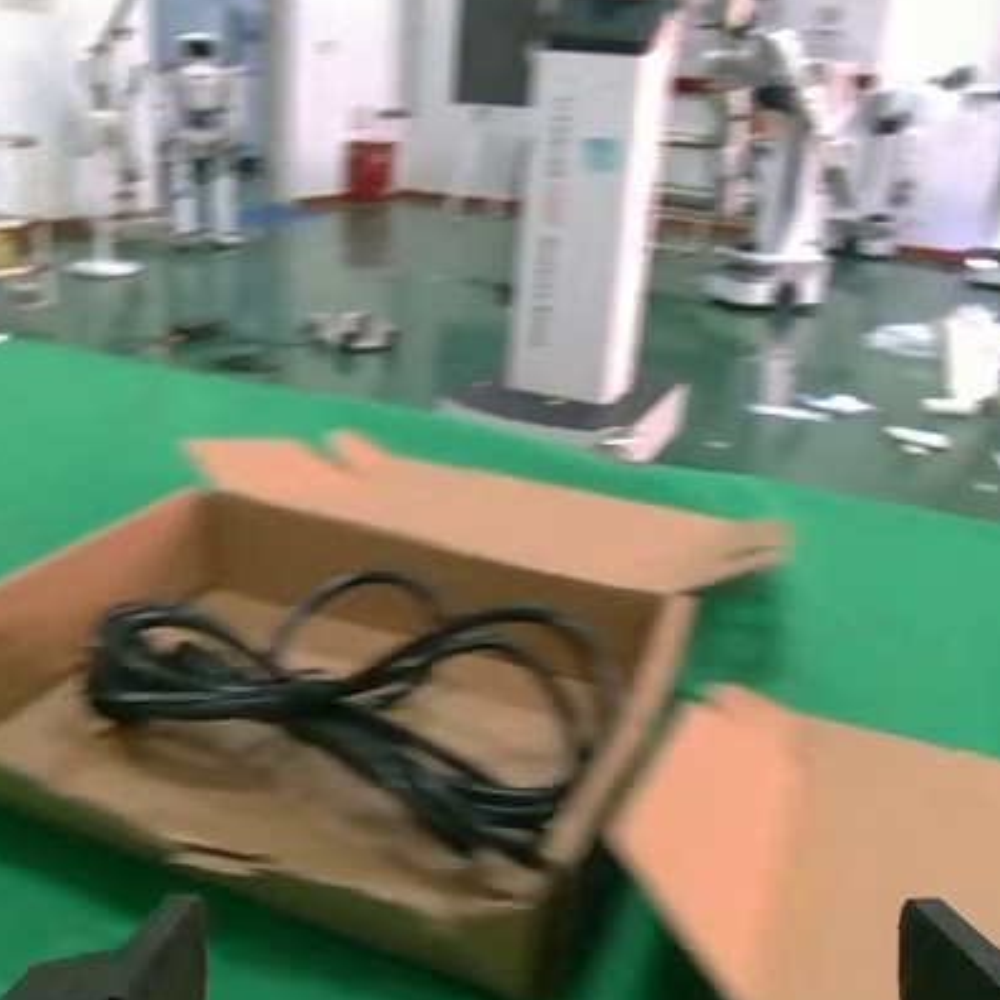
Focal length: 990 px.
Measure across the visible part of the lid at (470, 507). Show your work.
Physical size ≈ 30.5 cm
Endpoints: (187, 448), (757, 567)
Apparent size = √((757 − 187)² + (567 − 448)²) = 582 px
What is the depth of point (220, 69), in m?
6.01
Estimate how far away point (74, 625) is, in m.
0.42
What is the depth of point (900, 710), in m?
0.45
